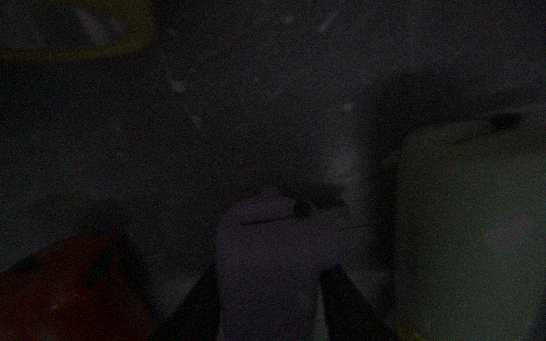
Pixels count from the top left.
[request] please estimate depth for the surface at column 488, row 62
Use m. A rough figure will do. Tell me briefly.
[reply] Close to 0.06 m.
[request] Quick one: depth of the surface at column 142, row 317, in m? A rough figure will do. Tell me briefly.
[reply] 0.10 m.
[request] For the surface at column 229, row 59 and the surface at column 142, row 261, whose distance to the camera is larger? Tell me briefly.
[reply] Probably the surface at column 142, row 261.
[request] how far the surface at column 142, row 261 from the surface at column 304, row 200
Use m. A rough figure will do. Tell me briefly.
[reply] I'd say 0.09 m.
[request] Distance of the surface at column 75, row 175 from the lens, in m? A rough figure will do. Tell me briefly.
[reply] Estimated at 0.08 m.
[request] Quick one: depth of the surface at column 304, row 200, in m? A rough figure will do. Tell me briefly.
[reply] Looks like 0.08 m.
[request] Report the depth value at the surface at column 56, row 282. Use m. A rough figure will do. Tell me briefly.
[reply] 0.07 m or so.
